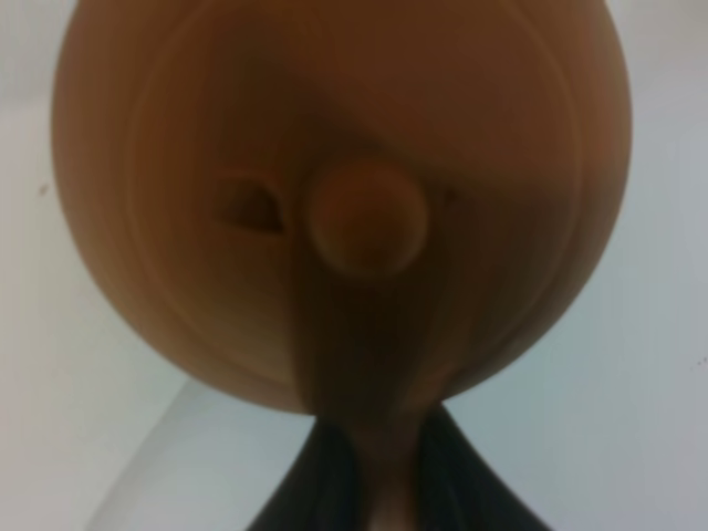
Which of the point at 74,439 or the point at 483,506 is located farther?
the point at 74,439

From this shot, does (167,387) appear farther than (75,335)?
Yes

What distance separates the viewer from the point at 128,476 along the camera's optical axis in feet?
1.508

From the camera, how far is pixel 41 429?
1.191 ft

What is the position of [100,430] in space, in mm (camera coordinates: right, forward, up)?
(-157, 420, -100)

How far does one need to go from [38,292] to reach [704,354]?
0.321m

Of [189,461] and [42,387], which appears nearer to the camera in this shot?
[42,387]

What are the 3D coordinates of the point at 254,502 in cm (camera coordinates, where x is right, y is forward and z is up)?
(-6.4, 44.0, -15.3)

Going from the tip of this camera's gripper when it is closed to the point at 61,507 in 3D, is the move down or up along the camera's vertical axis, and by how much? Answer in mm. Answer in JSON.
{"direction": "down", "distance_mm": 121}

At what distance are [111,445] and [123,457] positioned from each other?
0.017 metres

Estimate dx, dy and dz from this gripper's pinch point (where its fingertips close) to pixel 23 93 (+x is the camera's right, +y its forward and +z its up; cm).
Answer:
(-10.1, 7.9, 8.3)

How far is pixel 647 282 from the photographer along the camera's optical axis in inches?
13.26

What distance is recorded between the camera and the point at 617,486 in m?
0.402

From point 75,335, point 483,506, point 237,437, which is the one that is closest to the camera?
point 483,506

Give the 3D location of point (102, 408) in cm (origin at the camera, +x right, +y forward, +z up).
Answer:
(-15.0, 40.4, -8.3)

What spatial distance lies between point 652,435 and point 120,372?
30.6cm

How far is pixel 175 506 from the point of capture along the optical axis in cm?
45.3

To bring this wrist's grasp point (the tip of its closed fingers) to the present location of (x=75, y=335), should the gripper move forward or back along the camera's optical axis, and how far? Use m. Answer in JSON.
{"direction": "forward", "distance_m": 0.210}

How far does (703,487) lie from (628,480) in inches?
1.61

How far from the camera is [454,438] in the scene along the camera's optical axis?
10.2 centimetres

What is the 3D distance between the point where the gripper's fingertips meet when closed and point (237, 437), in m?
0.351

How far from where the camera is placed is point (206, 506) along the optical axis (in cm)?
44.7

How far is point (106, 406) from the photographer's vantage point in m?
0.406

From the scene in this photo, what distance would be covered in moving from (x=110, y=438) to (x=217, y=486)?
77 millimetres

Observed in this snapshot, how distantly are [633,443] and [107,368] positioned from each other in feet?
0.989

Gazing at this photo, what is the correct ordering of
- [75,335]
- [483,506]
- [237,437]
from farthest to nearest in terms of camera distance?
1. [237,437]
2. [75,335]
3. [483,506]

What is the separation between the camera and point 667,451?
0.381 m
